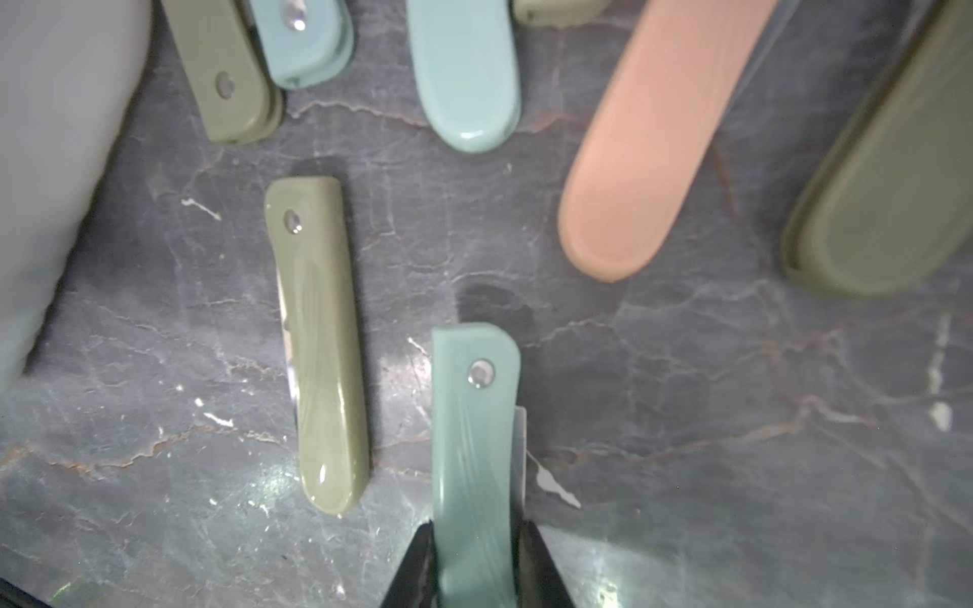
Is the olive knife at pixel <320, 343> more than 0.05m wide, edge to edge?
No

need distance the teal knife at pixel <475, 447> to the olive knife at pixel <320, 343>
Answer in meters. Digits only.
0.051

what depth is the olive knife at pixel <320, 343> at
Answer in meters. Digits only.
0.096

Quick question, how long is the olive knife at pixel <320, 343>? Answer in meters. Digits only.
0.096

